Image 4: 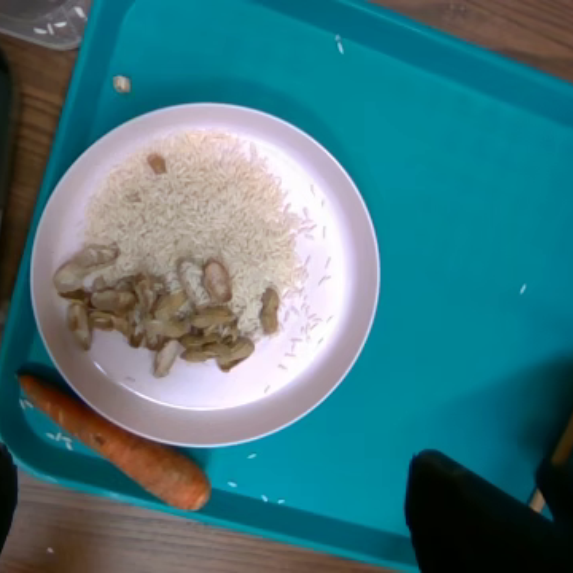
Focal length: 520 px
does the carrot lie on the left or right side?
Left
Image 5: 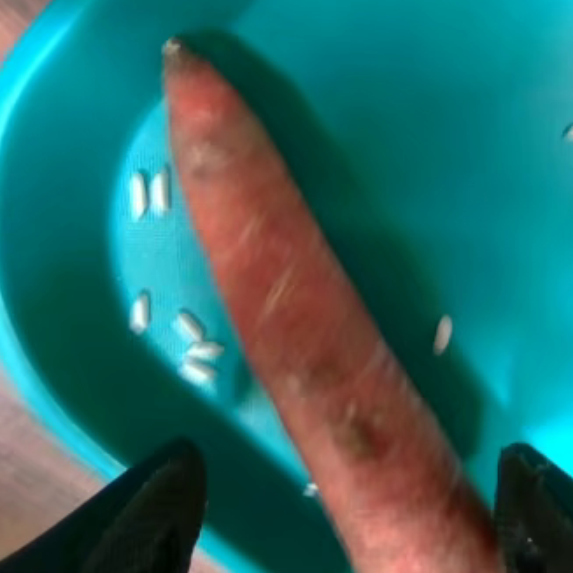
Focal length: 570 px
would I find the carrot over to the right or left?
Right
